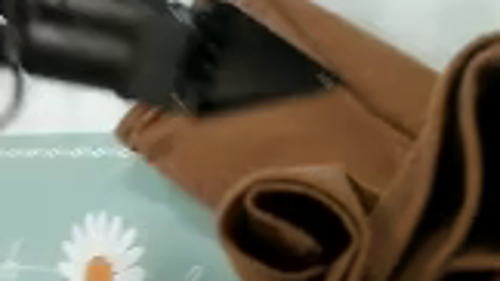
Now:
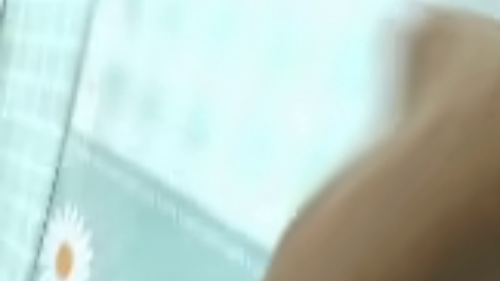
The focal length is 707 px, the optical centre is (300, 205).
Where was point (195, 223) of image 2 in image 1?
[45, 139]
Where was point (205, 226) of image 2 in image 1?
[54, 136]
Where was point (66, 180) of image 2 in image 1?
out of view
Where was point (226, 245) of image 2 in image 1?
[75, 139]
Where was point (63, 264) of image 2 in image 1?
out of view
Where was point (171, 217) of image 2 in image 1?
[22, 147]
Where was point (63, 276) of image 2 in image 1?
out of view
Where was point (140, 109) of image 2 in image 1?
out of view
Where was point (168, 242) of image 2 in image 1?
[22, 168]
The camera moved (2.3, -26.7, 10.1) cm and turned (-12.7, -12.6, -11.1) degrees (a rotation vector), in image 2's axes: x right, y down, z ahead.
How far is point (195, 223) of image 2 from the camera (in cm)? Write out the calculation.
In image 1: (45, 139)
Lens distortion: small
Without the rotation = (45, 139) rotated by (12.7, 12.6, 11.1) degrees = (234, -51)
Parallax in y = -51 − 223 = -274 px
Pixels from centre = -51 − 205 = -256 px
Depth = (focal length × move down − pixels from centre × move ahead) / parallax = (707 × (-26.7) − (-256) × 10.1) / (-274) = (-18876.9 − (-2585.6)) / (-274) = -16291.3 / (-274) = 59.5 cm
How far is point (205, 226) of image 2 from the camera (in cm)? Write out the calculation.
In image 1: (54, 136)
Lens distortion: small
Without the rotation = (54, 136) rotated by (12.7, 12.6, 11.1) degrees = (243, -53)
Parallax in y = -53 − 226 = -279 px
Pixels from centre = -53 − 205 = -258 px
Depth = (focal length × move down − pixels from centre × move ahead) / parallax = (707 × (-26.7) − (-258) × 10.1) / (-279) = (-18876.9 − (-2605.8)) / (-279) = -16271.1 / (-279) = 58.3 cm
